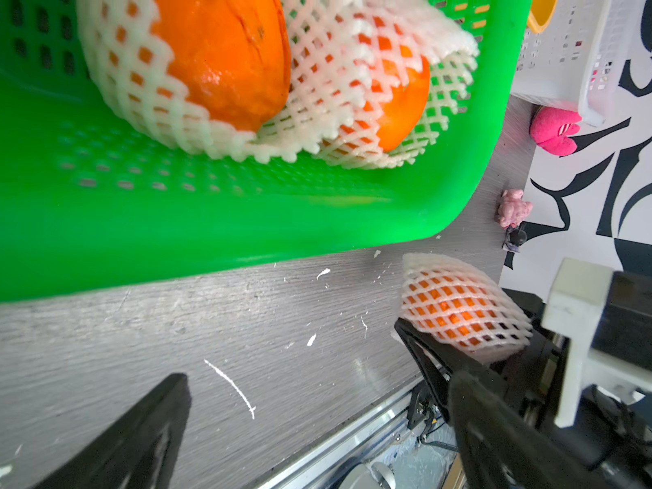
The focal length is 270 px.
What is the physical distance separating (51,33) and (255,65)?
8.1 centimetres

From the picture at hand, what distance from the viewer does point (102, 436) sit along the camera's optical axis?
0.211 feet

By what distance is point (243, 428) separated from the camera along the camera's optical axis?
219 millimetres

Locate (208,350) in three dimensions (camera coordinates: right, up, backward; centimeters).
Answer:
(-7.8, -6.6, -17.9)

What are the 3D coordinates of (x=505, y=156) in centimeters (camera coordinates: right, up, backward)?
(31.5, 14.6, -49.6)

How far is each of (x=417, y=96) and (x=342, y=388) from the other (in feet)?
0.919

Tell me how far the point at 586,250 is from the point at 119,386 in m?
0.828

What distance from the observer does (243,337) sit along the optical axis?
196 mm

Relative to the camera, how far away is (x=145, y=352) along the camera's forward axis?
0.151 metres

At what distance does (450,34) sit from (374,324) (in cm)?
26.4

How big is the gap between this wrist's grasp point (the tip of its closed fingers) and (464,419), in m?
0.049

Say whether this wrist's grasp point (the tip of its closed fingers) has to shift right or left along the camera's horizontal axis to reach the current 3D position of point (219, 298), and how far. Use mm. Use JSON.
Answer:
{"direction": "left", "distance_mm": 64}

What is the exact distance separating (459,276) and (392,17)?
0.165 metres

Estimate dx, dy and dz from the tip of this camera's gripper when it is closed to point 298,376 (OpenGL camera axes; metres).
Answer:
(-0.020, -0.064, -0.153)

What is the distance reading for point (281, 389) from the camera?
23.9cm

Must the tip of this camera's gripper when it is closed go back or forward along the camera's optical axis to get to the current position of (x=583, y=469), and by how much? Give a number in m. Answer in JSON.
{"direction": "back", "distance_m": 0.034}

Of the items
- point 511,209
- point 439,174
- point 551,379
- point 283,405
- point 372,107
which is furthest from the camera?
point 511,209

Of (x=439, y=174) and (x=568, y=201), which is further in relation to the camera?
(x=568, y=201)

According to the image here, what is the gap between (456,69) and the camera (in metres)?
0.141

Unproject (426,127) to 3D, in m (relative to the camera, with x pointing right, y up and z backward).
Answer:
(0.054, 0.060, -0.150)

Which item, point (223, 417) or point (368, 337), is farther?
point (368, 337)

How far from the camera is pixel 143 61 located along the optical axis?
7.4 cm

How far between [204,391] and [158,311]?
68 millimetres

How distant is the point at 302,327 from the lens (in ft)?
0.780

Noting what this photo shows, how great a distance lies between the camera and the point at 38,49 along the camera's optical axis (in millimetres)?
93

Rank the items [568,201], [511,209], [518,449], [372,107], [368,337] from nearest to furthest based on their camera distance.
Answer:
[518,449] < [372,107] < [368,337] < [511,209] < [568,201]

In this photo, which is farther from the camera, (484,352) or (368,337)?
(368,337)
